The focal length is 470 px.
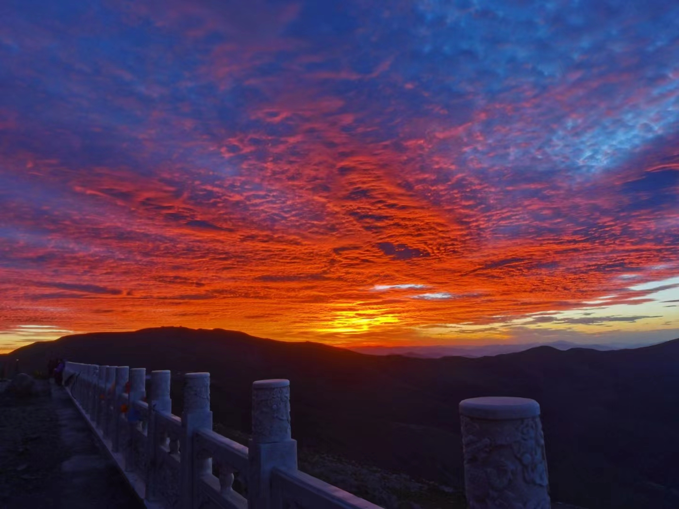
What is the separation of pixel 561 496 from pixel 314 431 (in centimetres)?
3086

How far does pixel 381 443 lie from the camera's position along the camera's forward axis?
53.1 meters

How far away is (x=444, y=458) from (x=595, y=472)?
32164mm

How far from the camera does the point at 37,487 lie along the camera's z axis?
10.2 metres

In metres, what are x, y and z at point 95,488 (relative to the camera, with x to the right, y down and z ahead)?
(-5.21, 5.00, 10.09)

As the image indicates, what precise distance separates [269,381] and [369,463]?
43992 mm

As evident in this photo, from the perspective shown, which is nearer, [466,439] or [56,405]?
[466,439]

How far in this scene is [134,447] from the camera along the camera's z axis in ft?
34.1

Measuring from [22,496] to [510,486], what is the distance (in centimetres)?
1104

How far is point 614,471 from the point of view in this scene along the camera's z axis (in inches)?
2867

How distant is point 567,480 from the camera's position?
62.8 metres

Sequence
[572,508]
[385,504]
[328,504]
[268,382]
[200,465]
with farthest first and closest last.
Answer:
[572,508], [385,504], [200,465], [268,382], [328,504]

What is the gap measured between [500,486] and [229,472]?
4270 mm

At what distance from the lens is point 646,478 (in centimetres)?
7469

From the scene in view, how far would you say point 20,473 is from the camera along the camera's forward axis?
36.9ft

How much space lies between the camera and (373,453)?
49.5 meters

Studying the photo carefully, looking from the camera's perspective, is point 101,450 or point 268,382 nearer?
point 268,382

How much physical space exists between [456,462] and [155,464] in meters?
51.0

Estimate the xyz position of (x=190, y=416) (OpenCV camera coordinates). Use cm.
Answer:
(-215, 233, 680)

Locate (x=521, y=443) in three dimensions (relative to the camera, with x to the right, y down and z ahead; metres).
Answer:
(0.85, 0.88, 2.19)

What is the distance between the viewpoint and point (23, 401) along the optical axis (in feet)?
83.2

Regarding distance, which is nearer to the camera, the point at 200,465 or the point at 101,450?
the point at 200,465

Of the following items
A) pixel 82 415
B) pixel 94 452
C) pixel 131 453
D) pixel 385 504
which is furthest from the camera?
pixel 385 504
